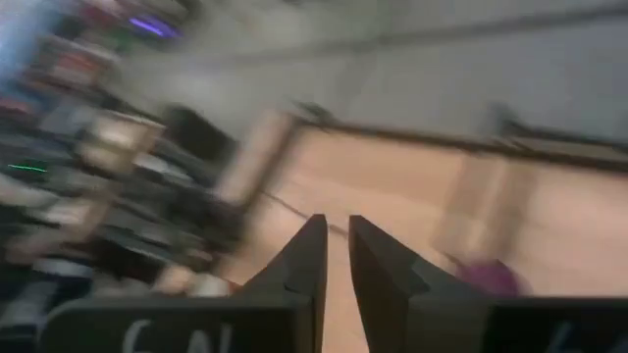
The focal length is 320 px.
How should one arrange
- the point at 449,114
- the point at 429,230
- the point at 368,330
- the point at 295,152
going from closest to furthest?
the point at 368,330 → the point at 429,230 → the point at 295,152 → the point at 449,114

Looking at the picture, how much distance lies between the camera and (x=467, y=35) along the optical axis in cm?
181.0

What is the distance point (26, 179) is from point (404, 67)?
266.3 centimetres

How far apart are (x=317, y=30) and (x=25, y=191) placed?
2489 mm

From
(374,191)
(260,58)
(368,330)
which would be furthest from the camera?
(260,58)

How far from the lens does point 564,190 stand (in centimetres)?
45.7

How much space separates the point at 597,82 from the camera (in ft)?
4.257

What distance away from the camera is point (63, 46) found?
10.963ft

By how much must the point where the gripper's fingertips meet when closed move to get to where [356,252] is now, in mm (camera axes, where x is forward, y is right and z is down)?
(-16, 3, 4)

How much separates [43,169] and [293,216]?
8.103 ft

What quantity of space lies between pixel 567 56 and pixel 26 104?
4291mm

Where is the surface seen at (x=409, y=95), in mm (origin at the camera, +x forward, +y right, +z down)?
(1852, 572, -478)

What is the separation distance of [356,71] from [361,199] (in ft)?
6.017

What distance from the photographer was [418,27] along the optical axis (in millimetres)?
2076

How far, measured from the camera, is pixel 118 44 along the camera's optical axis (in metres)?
3.661

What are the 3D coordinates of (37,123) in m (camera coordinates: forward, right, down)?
(2.895, -2.534, -0.500)

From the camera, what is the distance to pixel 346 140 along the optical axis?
27.91 inches

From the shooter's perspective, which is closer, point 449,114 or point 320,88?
point 449,114

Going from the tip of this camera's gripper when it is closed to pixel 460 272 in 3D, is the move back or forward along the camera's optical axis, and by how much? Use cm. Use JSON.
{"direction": "forward", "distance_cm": 33.8}

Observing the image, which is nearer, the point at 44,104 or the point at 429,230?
the point at 429,230

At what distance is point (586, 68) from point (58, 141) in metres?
3.467

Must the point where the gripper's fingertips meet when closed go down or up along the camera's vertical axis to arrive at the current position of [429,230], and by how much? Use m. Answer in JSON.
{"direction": "down", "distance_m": 0.067}

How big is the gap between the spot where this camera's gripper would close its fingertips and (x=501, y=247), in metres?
0.461

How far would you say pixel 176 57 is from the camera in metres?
3.964

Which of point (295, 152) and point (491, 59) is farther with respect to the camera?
point (491, 59)

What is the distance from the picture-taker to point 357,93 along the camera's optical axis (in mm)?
2129

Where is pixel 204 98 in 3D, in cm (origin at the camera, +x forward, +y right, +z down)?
(328.3, -111.8, -81.7)
